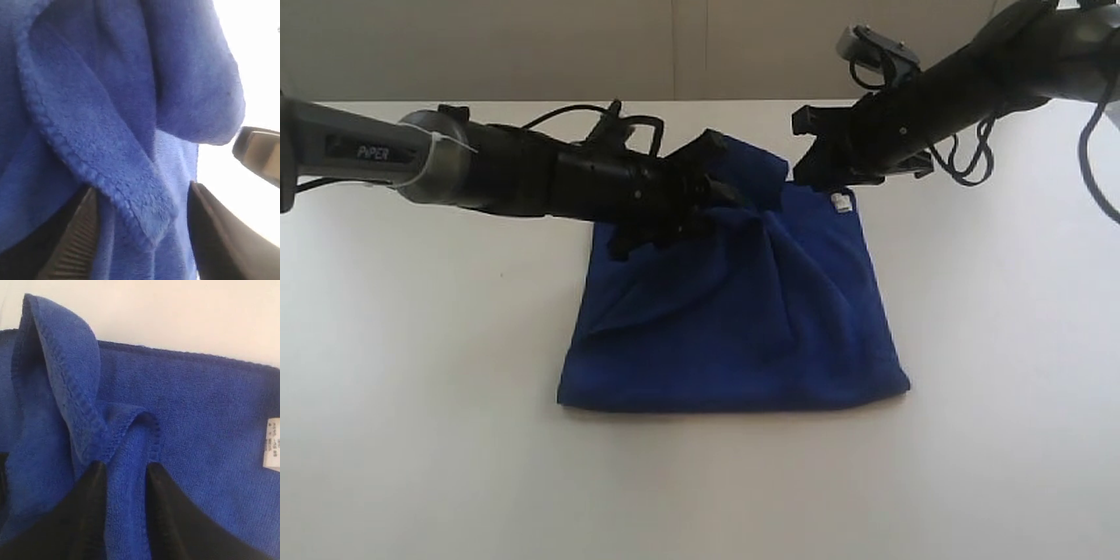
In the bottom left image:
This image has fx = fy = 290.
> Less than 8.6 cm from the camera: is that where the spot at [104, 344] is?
nope
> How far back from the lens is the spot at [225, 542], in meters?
I'd estimate 0.068 m.
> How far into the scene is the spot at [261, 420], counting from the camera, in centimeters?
I'd say 16.0 cm.
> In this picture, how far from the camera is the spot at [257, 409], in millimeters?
The spot at [257, 409] sits about 161 mm away.
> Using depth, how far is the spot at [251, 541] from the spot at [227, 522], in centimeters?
Roughly 1.4 cm in a straight line.
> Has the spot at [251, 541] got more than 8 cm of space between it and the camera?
yep
